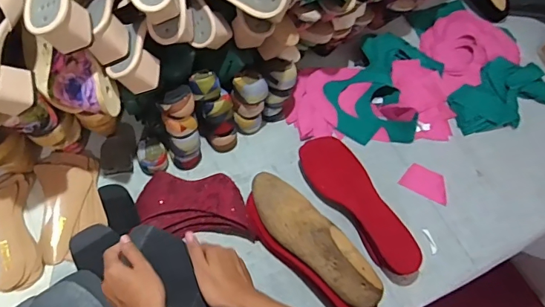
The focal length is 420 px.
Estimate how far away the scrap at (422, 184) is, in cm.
74.2
